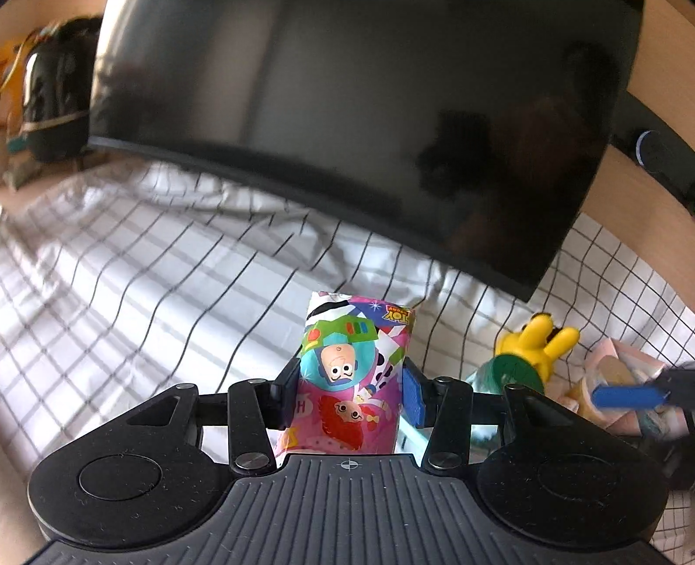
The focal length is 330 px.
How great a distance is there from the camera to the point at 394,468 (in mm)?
59

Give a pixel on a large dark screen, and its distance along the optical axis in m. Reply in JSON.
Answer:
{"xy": [347, 129], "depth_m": 0.306}

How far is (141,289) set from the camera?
283 millimetres

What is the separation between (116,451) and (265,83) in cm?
35.3

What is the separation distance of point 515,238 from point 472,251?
0.048 metres

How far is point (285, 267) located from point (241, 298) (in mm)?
56

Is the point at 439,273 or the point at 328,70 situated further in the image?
the point at 439,273

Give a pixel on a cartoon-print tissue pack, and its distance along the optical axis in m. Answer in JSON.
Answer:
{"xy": [354, 374], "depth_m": 0.120}

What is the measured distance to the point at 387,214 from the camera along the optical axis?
1.114 feet

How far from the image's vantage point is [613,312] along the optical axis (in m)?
0.396

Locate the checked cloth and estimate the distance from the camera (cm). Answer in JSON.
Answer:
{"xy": [172, 282], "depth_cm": 29.4}

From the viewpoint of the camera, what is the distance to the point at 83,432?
191 millimetres

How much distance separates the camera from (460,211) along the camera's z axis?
311mm

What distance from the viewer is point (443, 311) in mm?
378

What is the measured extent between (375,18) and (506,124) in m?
0.158

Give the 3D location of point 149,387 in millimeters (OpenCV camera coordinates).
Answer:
(-175, 91, 242)

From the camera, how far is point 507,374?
0.821 feet

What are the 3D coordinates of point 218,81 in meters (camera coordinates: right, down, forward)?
(-0.149, -0.235, 0.311)

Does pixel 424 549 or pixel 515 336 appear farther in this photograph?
pixel 515 336
